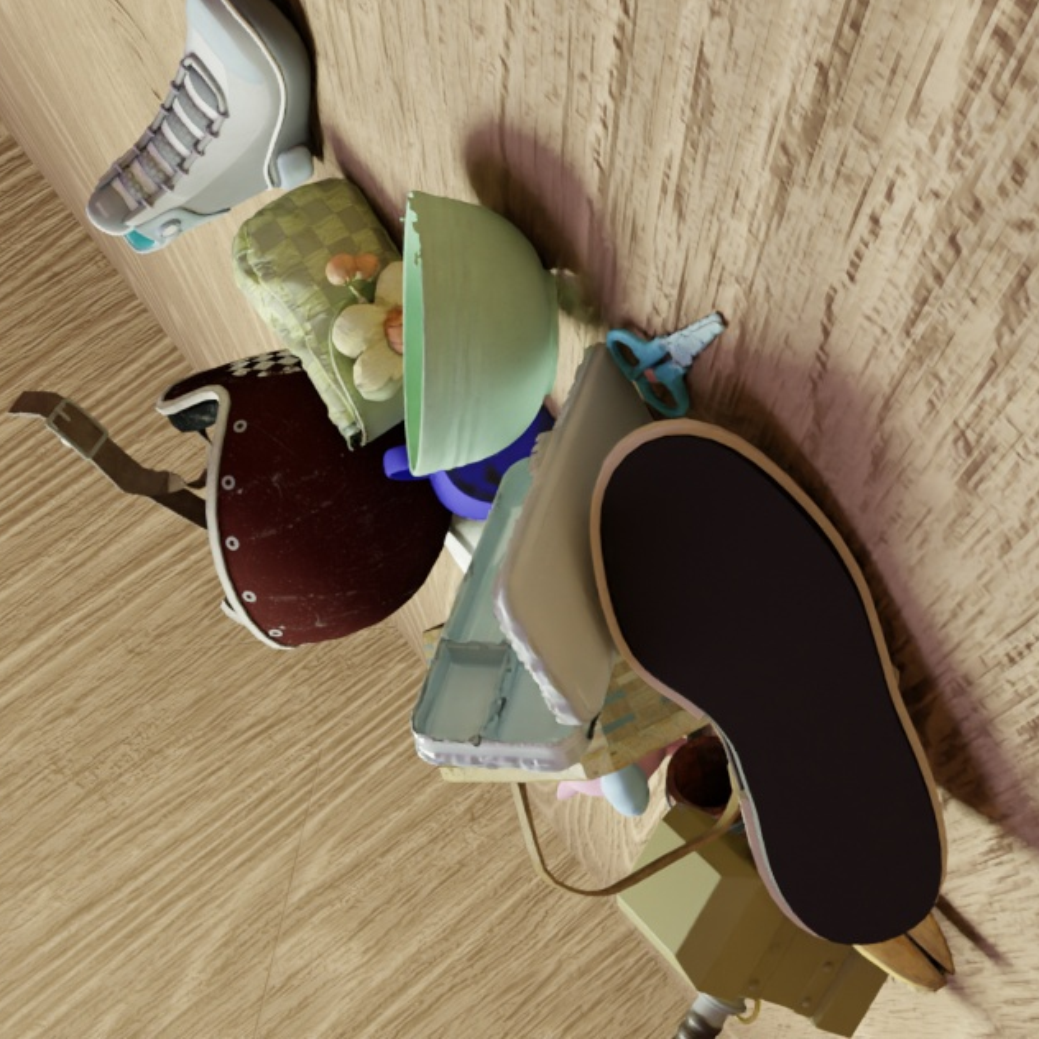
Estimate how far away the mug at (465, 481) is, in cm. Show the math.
Edges: (383, 470), (554, 422)
True span across the line of sight ≈ 11.9 cm
Span in the image = √((554 − 383)² + (470 − 422)²) = 178 px
Focal length ≈ 1510 px
Depth = focal length × true span ÷ span in the image = 1510 × 11.9 ÷ 178 = 100.9 cm
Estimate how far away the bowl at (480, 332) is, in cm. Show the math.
Edges: (448, 197), (448, 471)
True span across the line of sight ≈ 14.4 cm
Span in the image = 471 − 197 = 274 px
Depth = focal length × true span ÷ span in the image = 1510 × 14.4 ÷ 274 = 79.4 cm
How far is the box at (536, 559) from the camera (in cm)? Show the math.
Edges: (604, 345), (450, 767)
True span across the line of sight ≈ 22.6 cm
Span in the image = √((604 − 450)² + (767 − 345)²) = 449 px
Depth = focal length × true span ÷ span in the image = 1510 × 22.6 ÷ 449 = 76.0 cm
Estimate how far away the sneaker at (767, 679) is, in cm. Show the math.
Edges: (631, 433), (930, 914)
True span across the line of sight ≈ 28.0 cm
Span in the image = √((930 − 631)² + (914 − 433)²) = 566 px
Depth = focal length × true span ÷ span in the image = 1510 × 28.0 ÷ 566 = 74.7 cm
